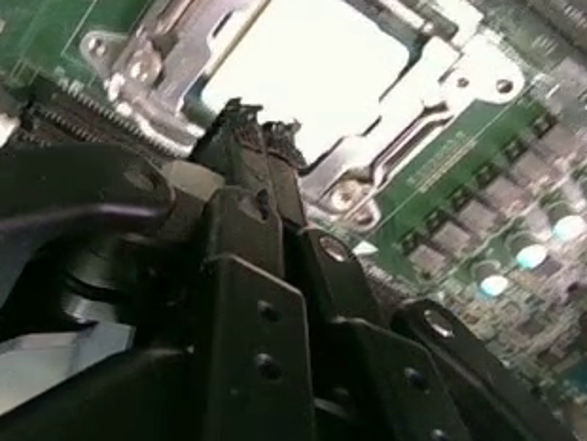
What's the depth of the point at (243, 404) in this frame? Use inches. -> 3.0
In this picture, how far from the camera is the point at (67, 394)? Use inches. -> 2.9
Tell me the distance between the point at (67, 394) and the point at (243, 404). Use inches. -> 0.7
i need the depth for the point at (324, 27)
Use inches. -> 7.4
Estimate depth: the point at (17, 46). Use inches. -> 7.7
How much further away from here is the point at (426, 250) than the point at (284, 214)? Use inches. -> 4.2
What's the distance from my viewpoint to the point at (127, 423)? Use inches. -> 2.9
Measure the straight-line distance from the point at (324, 27) to the point at (127, 423). Use inches. -> 5.3
